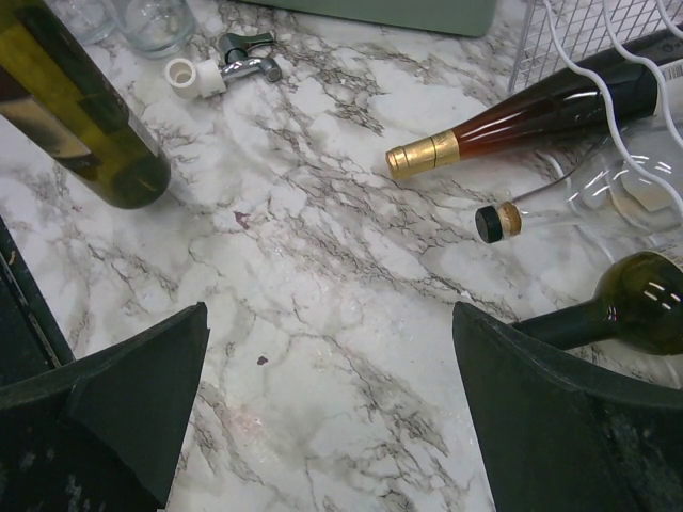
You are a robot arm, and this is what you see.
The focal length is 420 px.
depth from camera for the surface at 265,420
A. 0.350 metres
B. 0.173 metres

A.

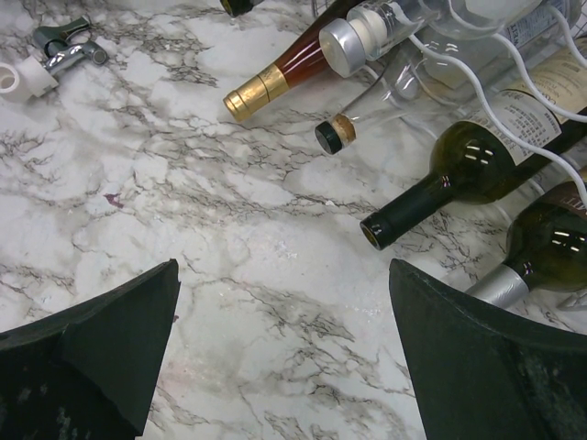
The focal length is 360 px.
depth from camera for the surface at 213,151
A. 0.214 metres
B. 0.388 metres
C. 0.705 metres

B.

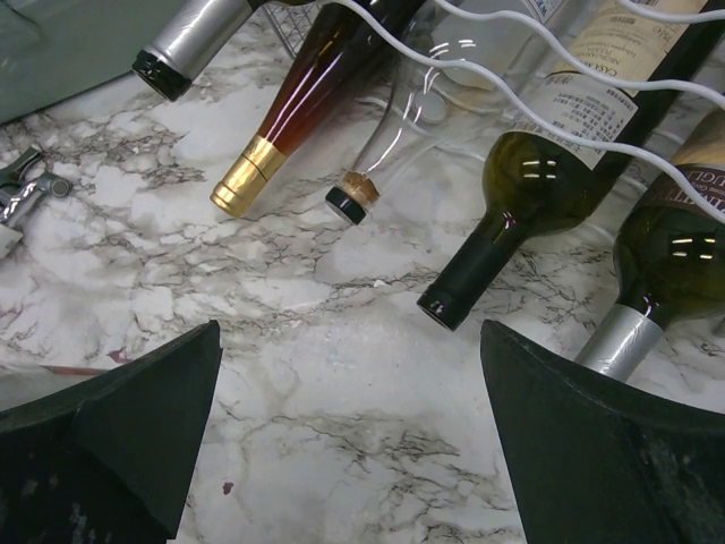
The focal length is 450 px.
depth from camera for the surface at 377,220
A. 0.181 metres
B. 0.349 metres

B.

